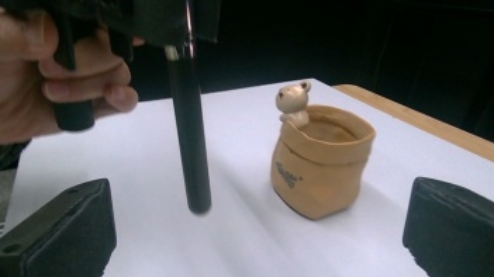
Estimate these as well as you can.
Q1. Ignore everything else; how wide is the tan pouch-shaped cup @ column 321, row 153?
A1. 2.9 in.

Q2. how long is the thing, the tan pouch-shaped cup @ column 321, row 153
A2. 4.1 in.

